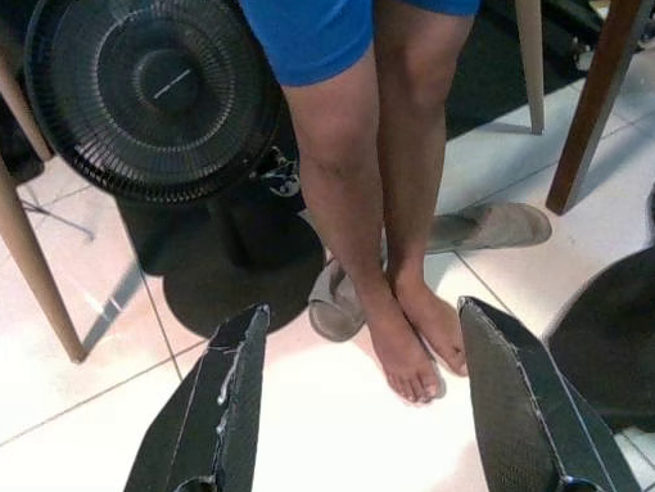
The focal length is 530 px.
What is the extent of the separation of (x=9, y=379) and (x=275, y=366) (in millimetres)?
469

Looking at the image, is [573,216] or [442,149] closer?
[442,149]

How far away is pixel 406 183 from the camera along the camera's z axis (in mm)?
725

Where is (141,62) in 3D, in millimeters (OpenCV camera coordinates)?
(-226, -225, 634)

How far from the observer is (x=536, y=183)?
3.472 feet

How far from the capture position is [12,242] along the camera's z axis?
2.421 feet

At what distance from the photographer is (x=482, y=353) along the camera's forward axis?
10.2cm

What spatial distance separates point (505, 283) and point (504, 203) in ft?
0.546

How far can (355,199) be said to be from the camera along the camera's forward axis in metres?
0.618

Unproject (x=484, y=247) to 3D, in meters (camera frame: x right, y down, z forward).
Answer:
(0.292, 0.002, 0.970)

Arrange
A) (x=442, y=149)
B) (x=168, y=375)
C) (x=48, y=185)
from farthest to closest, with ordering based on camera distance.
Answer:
(x=48, y=185)
(x=168, y=375)
(x=442, y=149)

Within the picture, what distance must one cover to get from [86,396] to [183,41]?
594mm

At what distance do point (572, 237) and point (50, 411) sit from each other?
3.156 feet

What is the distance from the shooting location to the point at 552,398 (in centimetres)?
7.8

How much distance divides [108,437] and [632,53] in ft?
3.209

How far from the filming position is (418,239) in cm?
79.4

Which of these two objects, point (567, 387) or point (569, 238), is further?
point (569, 238)

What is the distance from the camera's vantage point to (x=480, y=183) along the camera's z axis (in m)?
1.079

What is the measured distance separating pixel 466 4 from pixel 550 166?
0.624 metres

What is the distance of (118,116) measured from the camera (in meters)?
0.637

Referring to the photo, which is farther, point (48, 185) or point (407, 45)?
point (48, 185)

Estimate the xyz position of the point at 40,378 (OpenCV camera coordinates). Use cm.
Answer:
(-49.4, 22.8, 90.1)

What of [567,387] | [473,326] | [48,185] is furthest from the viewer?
[48,185]
